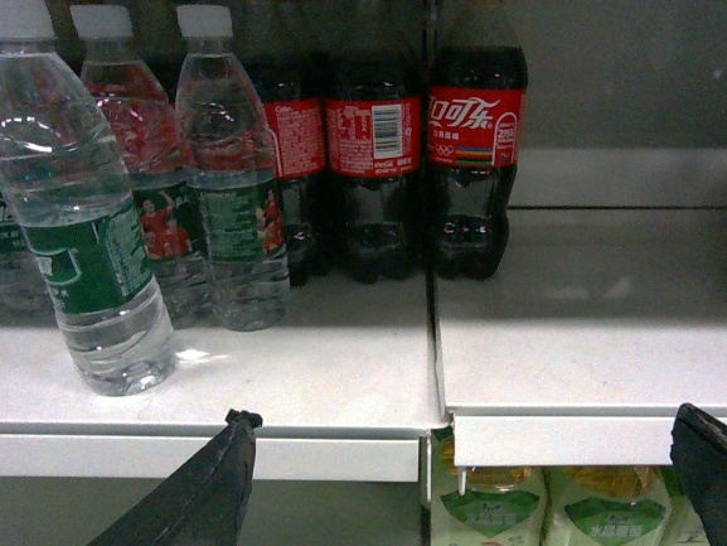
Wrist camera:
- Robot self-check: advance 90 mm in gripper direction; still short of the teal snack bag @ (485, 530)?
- Yes
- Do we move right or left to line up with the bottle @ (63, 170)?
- Left
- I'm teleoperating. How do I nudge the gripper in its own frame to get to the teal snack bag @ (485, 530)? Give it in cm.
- Right by 5.0 cm, down by 29.5 cm, forward by 19.4 cm
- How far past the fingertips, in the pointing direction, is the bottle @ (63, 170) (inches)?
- About 7.2 in
